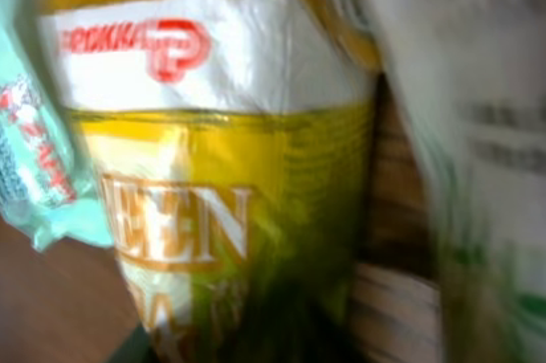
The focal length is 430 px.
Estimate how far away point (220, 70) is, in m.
0.071
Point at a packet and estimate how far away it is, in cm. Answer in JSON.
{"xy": [216, 51], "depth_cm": 7.1}
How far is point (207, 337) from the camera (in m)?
0.076
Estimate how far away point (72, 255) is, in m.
0.205
